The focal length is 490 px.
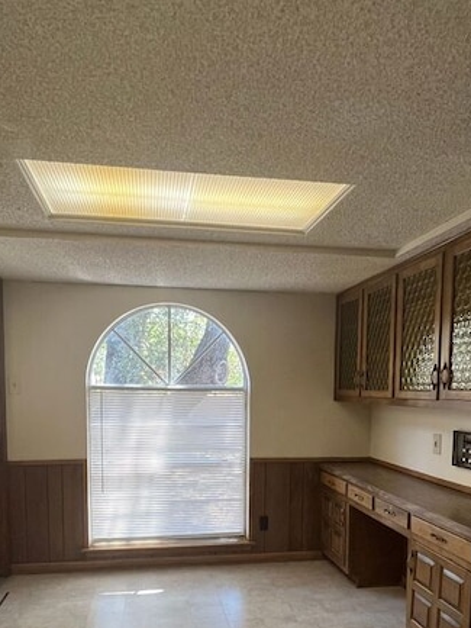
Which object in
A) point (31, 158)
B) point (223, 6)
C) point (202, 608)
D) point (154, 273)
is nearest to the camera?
point (223, 6)

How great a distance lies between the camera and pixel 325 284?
4130 millimetres

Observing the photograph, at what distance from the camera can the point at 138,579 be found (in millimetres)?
3518

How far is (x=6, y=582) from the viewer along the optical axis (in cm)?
342

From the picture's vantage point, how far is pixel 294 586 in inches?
134

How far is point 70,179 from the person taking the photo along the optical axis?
2.54 metres

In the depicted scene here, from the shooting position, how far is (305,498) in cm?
415

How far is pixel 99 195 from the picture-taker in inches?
106

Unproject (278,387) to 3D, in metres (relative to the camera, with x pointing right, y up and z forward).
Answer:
(0.38, -0.69, 4.35)

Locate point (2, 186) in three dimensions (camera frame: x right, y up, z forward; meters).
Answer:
(-1.04, 0.53, 2.37)

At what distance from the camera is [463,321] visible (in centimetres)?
266

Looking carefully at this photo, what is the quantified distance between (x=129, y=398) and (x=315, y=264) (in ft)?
6.19

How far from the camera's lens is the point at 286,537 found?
4.04 m

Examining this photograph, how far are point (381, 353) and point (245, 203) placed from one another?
59.0 inches

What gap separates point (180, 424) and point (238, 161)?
2.59m

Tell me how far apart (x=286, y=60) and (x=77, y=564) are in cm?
376

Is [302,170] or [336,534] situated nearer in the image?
[302,170]

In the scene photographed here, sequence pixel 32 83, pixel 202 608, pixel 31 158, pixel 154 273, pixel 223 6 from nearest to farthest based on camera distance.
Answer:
pixel 223 6 < pixel 32 83 < pixel 31 158 < pixel 202 608 < pixel 154 273

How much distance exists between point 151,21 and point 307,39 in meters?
0.39

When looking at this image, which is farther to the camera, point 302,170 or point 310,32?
point 302,170

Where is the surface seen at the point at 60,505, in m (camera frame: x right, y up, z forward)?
(-1.46, -1.60, 3.80)

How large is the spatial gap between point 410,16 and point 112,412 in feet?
11.3

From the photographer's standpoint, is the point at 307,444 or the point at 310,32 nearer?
the point at 310,32
